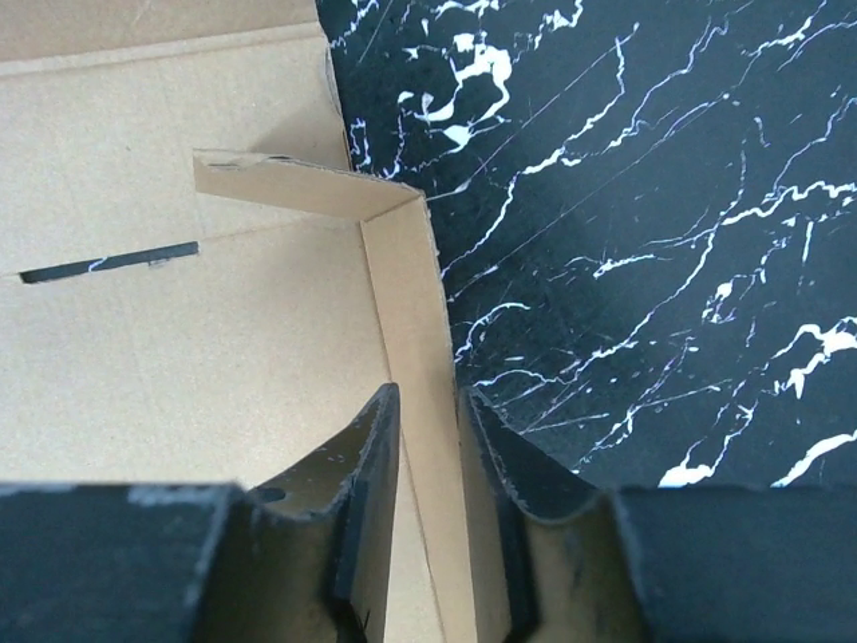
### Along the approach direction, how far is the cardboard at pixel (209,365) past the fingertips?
30 mm

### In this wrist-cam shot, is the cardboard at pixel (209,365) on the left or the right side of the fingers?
Left

